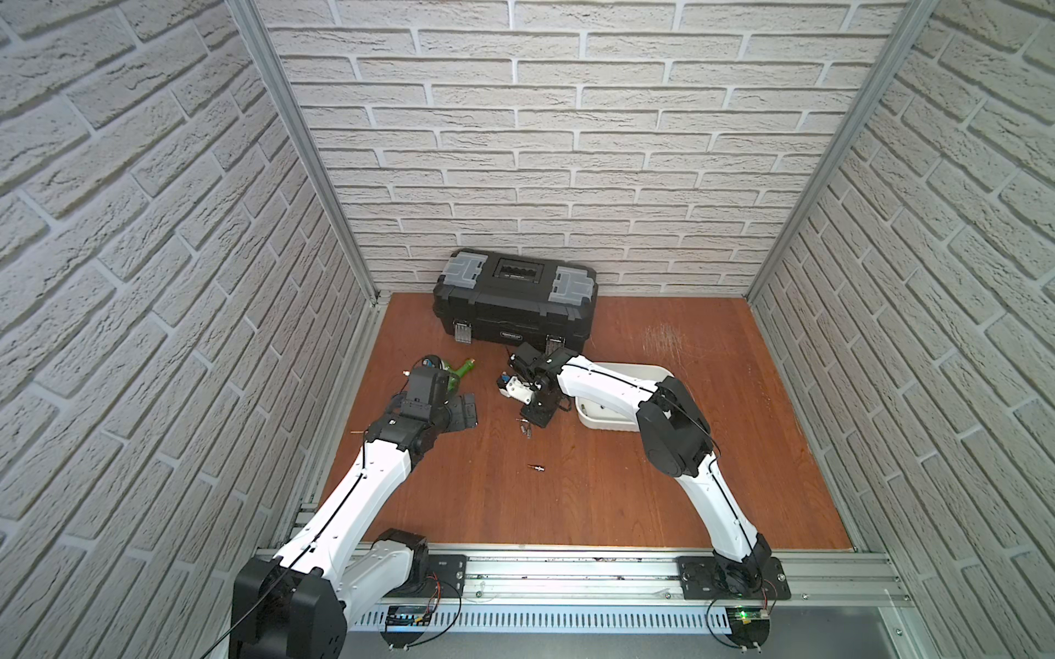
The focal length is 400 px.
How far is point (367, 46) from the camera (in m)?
0.760
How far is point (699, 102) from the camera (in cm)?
83.7
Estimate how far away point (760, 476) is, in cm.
87.9
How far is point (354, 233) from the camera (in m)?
1.094
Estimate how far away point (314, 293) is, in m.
0.954
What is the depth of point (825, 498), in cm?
84.9
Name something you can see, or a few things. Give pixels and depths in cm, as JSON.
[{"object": "black plastic toolbox", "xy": [497, 297], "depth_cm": 98.5}]
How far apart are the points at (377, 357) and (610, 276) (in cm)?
70.9
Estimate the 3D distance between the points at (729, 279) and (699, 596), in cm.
86.4
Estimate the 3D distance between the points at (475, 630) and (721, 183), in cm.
109.3
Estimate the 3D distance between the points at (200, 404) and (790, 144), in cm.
126.9
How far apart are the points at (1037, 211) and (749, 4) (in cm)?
54.5
